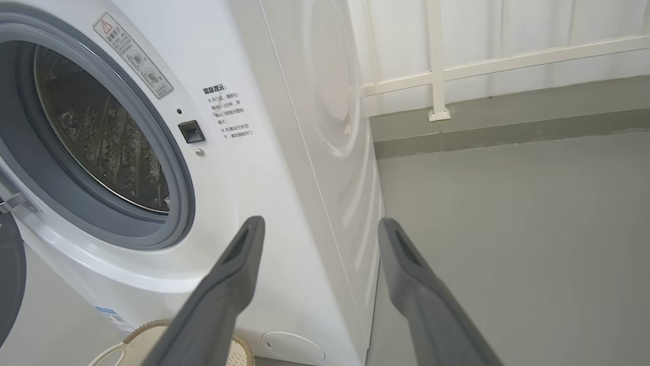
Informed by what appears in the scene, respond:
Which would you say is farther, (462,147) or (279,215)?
(462,147)

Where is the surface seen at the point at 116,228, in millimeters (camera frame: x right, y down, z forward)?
(-281, 61, 373)

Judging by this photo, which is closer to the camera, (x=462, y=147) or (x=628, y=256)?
(x=628, y=256)

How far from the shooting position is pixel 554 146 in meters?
0.689

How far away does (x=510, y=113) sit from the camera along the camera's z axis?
0.751 m

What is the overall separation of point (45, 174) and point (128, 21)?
0.300 metres

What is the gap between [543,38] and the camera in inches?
26.63

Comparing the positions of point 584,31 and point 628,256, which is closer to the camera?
point 628,256

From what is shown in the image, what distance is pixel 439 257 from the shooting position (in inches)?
21.26

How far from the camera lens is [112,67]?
21.9 cm

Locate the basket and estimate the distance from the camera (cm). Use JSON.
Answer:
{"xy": [141, 332], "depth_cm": 42.8}

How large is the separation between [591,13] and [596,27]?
3.8cm

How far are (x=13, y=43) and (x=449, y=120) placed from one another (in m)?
0.844

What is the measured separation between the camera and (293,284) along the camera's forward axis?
1.002 feet

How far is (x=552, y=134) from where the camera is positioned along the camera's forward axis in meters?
0.702

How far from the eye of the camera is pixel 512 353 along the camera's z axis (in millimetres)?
390

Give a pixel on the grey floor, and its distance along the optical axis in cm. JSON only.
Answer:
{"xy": [522, 232], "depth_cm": 53.3}

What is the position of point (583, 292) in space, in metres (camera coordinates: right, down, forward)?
(0.378, 0.160, 0.423)

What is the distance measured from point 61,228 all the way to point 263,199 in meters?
0.349
